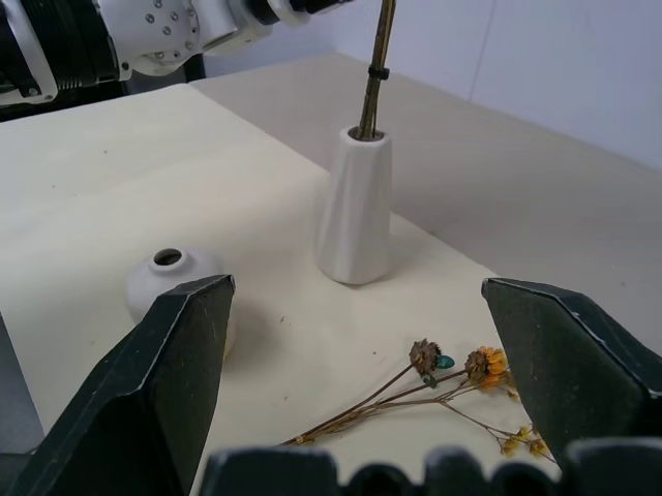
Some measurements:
Is the surface at (x=339, y=427) more distant from the camera than 0.6 meters? (Y/N)

N

what depth is the surface at (x=372, y=180) at

Roughly 0.340 meters.

Are the camera and the surface at (x=583, y=388) separated by more than 0.04 meters? (Y/N)

Y

What's the camera's distance to the surface at (x=610, y=329)?

Roughly 0.067 meters.

Estimate the distance between the camera and the surface at (x=593, y=411).

The camera is 0.066 meters from the surface at (x=593, y=411).

Which sits further from the lens, the surface at (x=481, y=95) or the surface at (x=485, y=434)?

Farther: the surface at (x=481, y=95)

Judging from the image, how far is the surface at (x=481, y=95) from the surface at (x=583, y=388)?

Approximately 0.787 meters.

